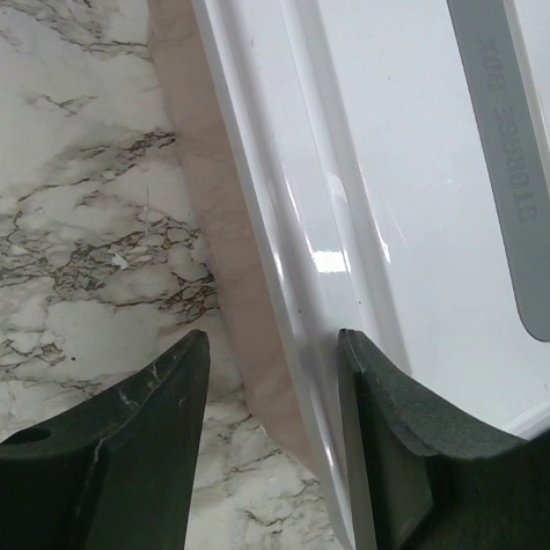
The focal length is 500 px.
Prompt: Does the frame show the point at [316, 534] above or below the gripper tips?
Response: The point at [316, 534] appears below the gripper tips in the frame.

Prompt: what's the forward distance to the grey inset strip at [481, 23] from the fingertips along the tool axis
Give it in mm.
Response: 114 mm more.

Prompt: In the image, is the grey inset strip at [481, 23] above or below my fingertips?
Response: In the image, the grey inset strip at [481, 23] is above the fingertips.

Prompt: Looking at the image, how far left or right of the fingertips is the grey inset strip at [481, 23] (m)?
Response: Roughly 0.077 m right for the grey inset strip at [481, 23].

